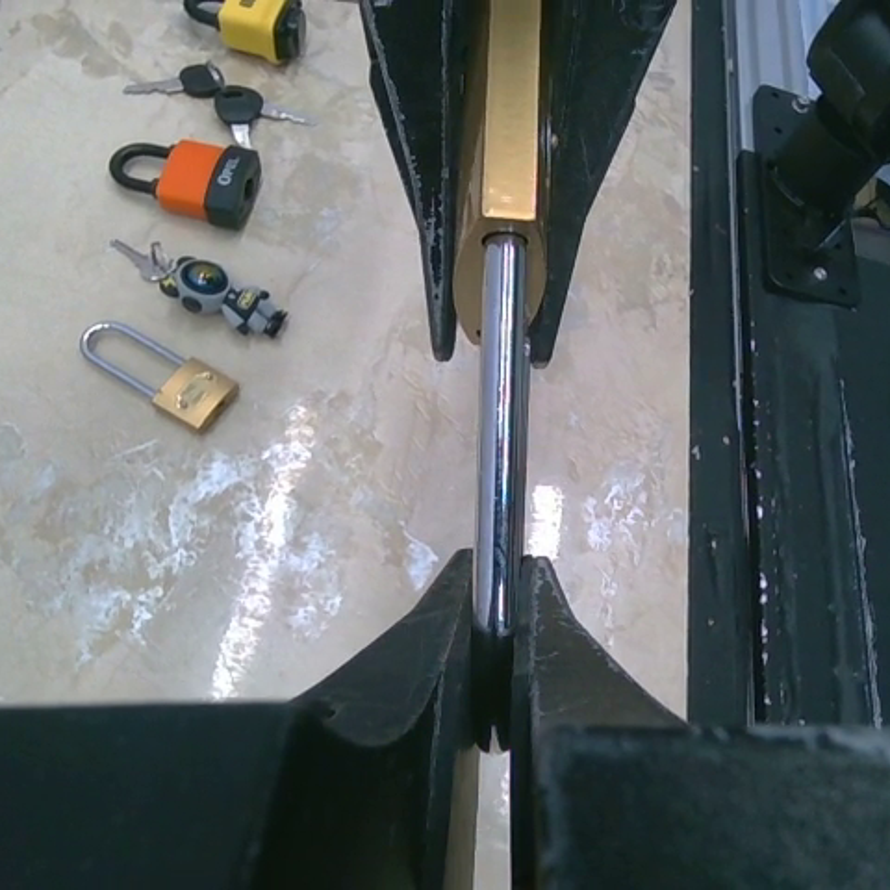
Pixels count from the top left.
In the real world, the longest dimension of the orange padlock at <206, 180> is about 75 millimeters.
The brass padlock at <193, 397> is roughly 26 millimeters across.
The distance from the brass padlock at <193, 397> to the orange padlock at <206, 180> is 123 millimeters.
